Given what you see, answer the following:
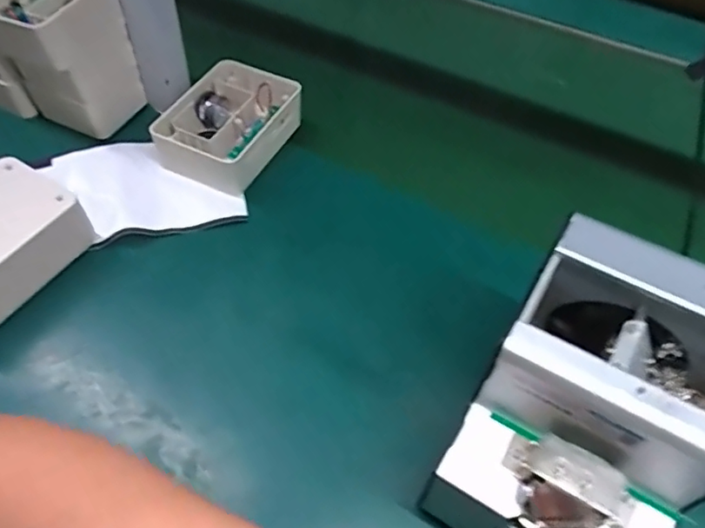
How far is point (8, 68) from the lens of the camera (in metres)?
0.602

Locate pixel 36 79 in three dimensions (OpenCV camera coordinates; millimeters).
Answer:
(-340, -199, 589)

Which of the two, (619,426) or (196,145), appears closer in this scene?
(619,426)

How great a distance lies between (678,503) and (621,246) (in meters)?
0.150

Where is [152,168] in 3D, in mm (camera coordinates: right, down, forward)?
(-212, -101, 588)

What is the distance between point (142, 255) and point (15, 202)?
119 millimetres

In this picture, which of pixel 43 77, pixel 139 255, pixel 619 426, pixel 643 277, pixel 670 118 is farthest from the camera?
pixel 670 118

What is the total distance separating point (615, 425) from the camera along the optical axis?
12.14 inches

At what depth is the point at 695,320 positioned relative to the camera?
1.151 feet

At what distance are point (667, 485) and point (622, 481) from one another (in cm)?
3.2

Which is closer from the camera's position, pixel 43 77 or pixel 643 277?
pixel 643 277

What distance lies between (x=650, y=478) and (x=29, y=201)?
51.8cm

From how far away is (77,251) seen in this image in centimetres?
51.4

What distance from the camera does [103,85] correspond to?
59.8cm

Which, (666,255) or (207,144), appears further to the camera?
(207,144)

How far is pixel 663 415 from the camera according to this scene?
0.299 metres

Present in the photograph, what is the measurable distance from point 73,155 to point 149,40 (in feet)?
0.488

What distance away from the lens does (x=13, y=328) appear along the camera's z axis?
471mm

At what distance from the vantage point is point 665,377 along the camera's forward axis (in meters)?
0.381

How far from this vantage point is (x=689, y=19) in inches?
33.16

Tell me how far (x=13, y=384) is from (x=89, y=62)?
0.328 metres

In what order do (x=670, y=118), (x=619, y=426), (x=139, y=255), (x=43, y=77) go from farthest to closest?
1. (x=670, y=118)
2. (x=43, y=77)
3. (x=139, y=255)
4. (x=619, y=426)

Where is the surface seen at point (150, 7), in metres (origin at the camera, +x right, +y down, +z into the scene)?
(-0.210, -0.267, 0.577)
